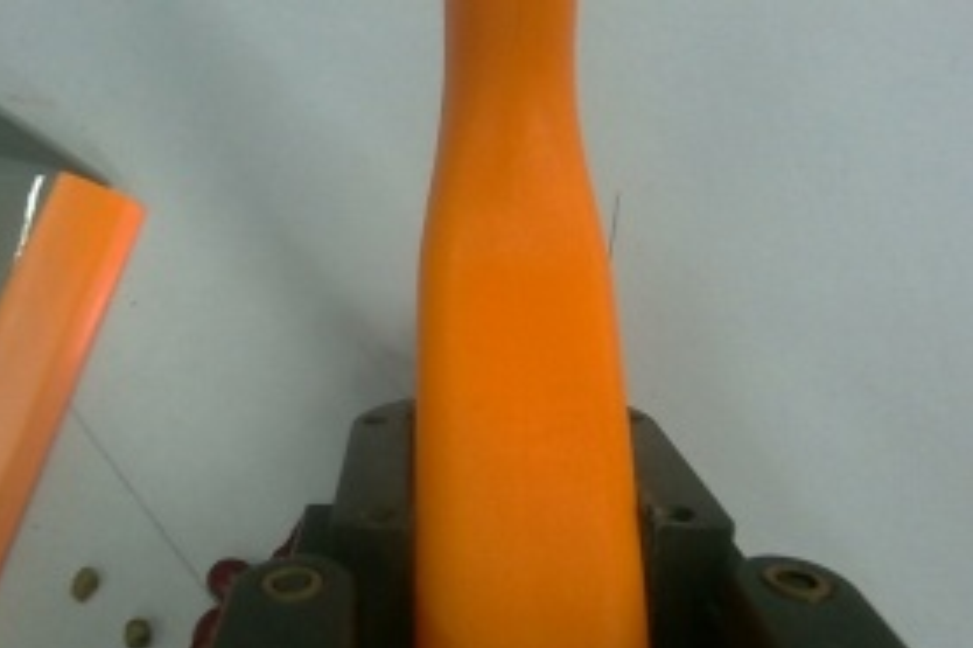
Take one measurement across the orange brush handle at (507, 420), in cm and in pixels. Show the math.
Physical size ≈ 2.2 cm
Endpoints: (418, 420), (624, 420)
Size in pixels = 624 − 418 = 206 px
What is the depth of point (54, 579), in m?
0.134
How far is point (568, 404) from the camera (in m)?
0.081
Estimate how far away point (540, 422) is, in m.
0.080
